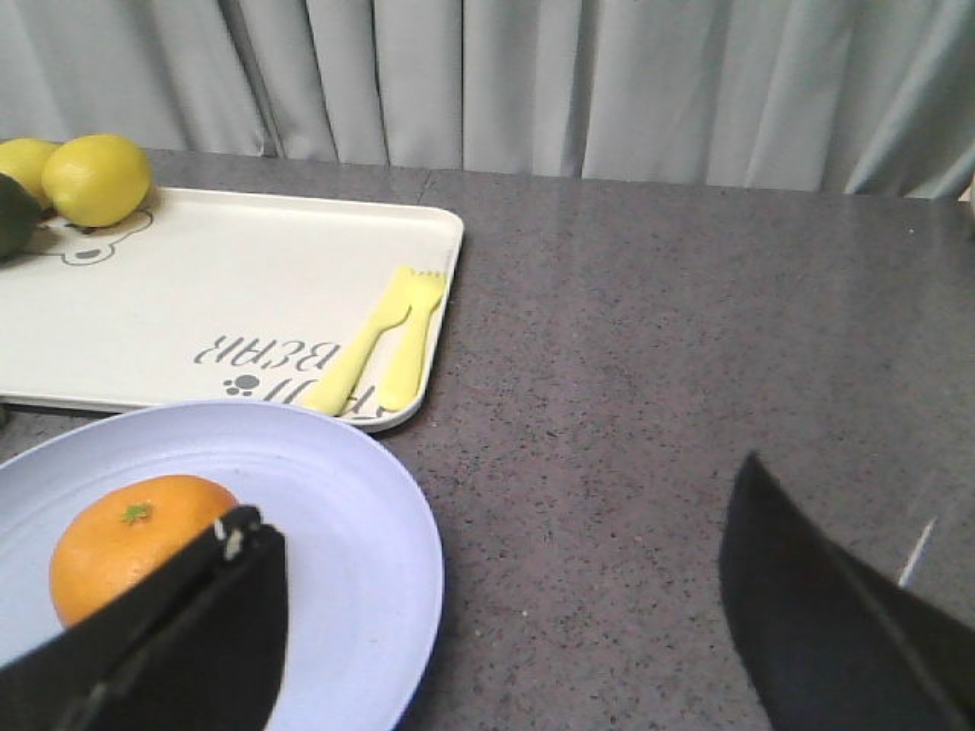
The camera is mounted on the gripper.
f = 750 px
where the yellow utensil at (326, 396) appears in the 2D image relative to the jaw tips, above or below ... above
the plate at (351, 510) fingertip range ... 25.1 cm
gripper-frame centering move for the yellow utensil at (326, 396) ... 9.4 cm to the left, 10.4 cm down
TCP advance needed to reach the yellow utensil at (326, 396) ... 29.0 cm
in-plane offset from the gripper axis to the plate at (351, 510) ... 6.7 cm to the left, 12.6 cm down
